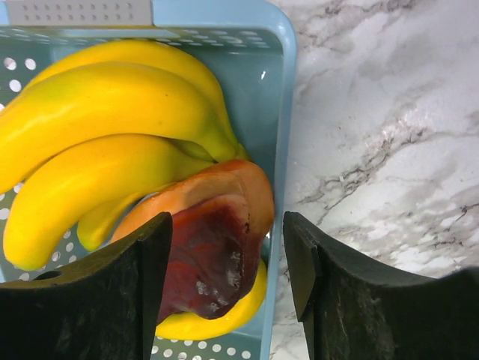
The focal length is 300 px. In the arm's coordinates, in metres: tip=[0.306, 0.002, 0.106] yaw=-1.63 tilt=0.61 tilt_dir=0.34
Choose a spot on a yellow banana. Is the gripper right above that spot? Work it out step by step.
Yellow banana: pixel (100, 170)
Going straight down, the gripper lands at: (228, 216)
Error right in the image: about -0.066 m
Error up in the image: about 0.022 m
Image right, in the arm's axes = (cos(yaw), sin(yaw)) = (cos(-1.63), sin(-1.63)) = (-0.059, -0.998)
Image up, in the arm's axes = (-sin(yaw), cos(yaw)) = (0.998, -0.059)
Move = error right * image right + error up * image up = -0.066 * (-0.059, -0.998) + 0.022 * (0.998, -0.059) = (0.026, 0.065) m
Goal = tip + move = (0.306, 0.002) + (0.026, 0.065) = (0.332, 0.067) m
Length of the move = sqrt(0.026^2 + 0.065^2) = 0.070 m
Lined up (within 0.02 m)? 0.070 >= 0.02, so no
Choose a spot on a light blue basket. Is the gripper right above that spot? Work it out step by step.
Light blue basket: pixel (253, 29)
Going straight down, the gripper lands at: (228, 216)
Error right in the image: about 0.010 m
Error up in the image: about 0.087 m
Image right, in the arm's axes = (cos(yaw), sin(yaw)) = (cos(-1.63), sin(-1.63)) = (-0.059, -0.998)
Image up, in the arm's axes = (-sin(yaw), cos(yaw)) = (0.998, -0.059)
Move = error right * image right + error up * image up = 0.010 * (-0.059, -0.998) + 0.087 * (0.998, -0.059) = (0.086, -0.015) m
Goal = tip + move = (0.306, 0.002) + (0.086, -0.015) = (0.392, -0.013) m
Length of the move = sqrt(0.086^2 + (-0.015)^2) = 0.087 m
Lined up (within 0.02 m)? 0.087 >= 0.02, so no
